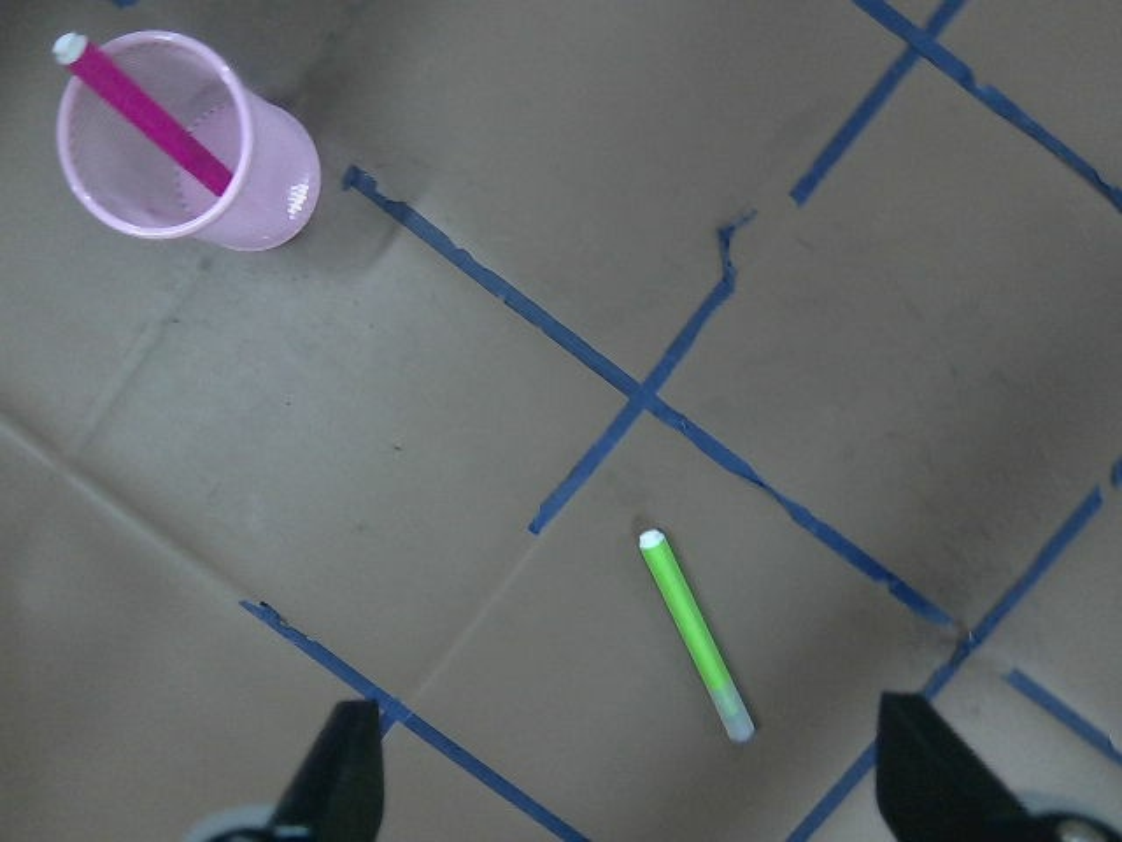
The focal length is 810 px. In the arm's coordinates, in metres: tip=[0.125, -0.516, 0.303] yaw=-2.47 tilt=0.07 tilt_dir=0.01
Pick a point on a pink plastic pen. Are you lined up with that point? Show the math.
Pink plastic pen: at (76, 51)
Going straight down, the gripper lands at: (615, 494)
Gap right in the image: about -0.227 m
Gap up in the image: about 0.208 m
Image right, in the arm's axes = (cos(yaw), sin(yaw)) = (cos(-2.47), sin(-2.47)) = (-0.783, -0.622)
Image up, in the arm's axes = (-sin(yaw), cos(yaw)) = (0.622, -0.783)
Move = gap right * image right + gap up * image up = -0.227 * (-0.783, -0.622) + 0.208 * (0.622, -0.783) = (0.307, -0.022) m
Target = tip + move = (0.125, -0.516) + (0.307, -0.022) = (0.432, -0.538) m
Distance to move = sqrt(0.307^2 + (-0.022)^2) = 0.308 m
Lined up (within 0.02 m)? 0.308 >= 0.02, so no
